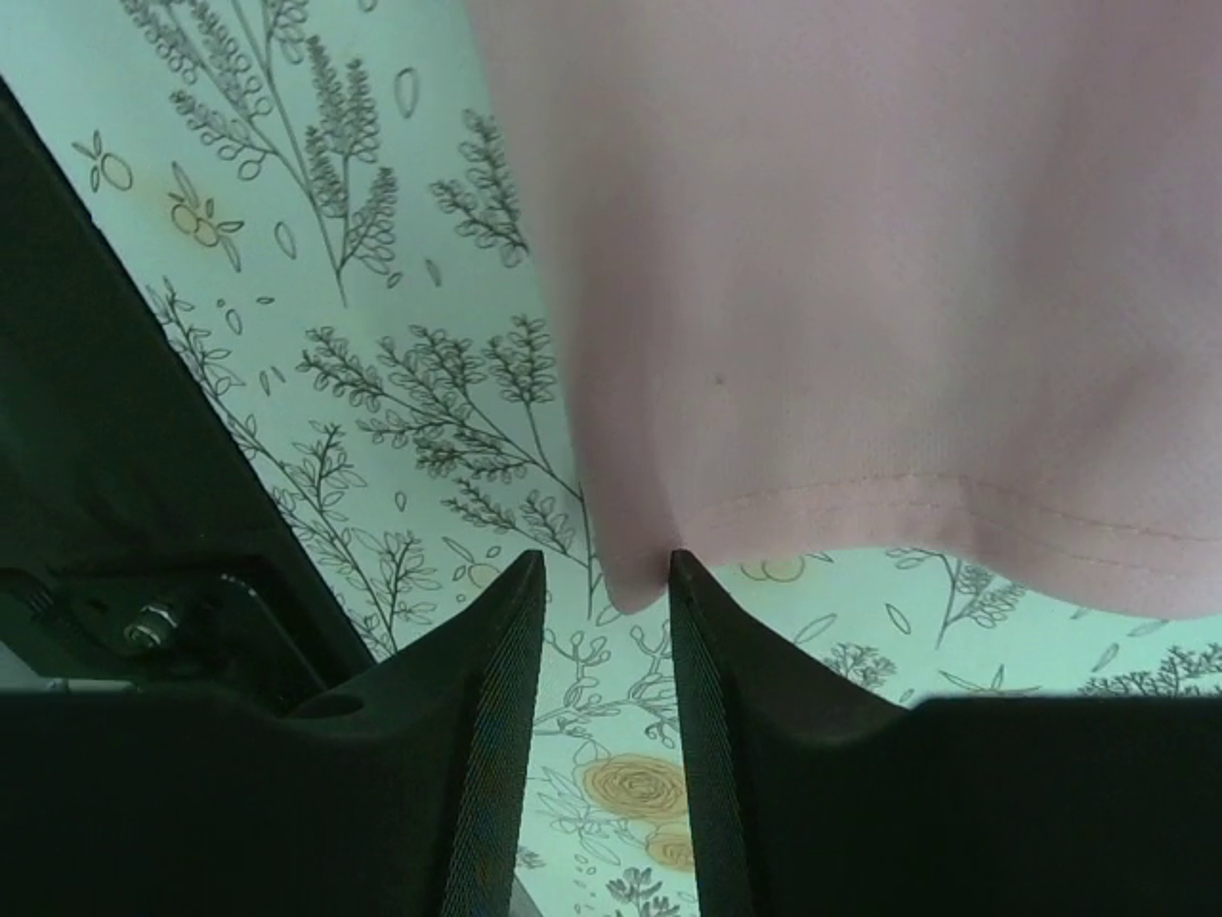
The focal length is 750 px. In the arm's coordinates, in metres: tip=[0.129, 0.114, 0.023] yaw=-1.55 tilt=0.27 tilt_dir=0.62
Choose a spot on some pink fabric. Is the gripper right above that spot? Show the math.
Pink fabric: pixel (881, 256)
Going straight down, the gripper lands at: (611, 536)
Offset right in the image ≈ 0.041 m
Offset up in the image ≈ 0.061 m
Image right, in the arm's axes = (cos(yaw), sin(yaw)) = (cos(-1.55), sin(-1.55)) = (0.021, -1.000)
Image up, in the arm's axes = (-sin(yaw), cos(yaw)) = (1.000, 0.021)
Move = offset right × image right + offset up × image up = 0.041 × (0.021, -1.000) + 0.061 × (1.000, 0.021) = (0.062, -0.040) m
New position = tip + move = (0.129, 0.114) + (0.062, -0.040) = (0.191, 0.074) m
Distance to move = √(0.062² + (-0.040)²) = 0.074 m
Lined up (within 0.02 m)? 0.074 ≥ 0.02, so no
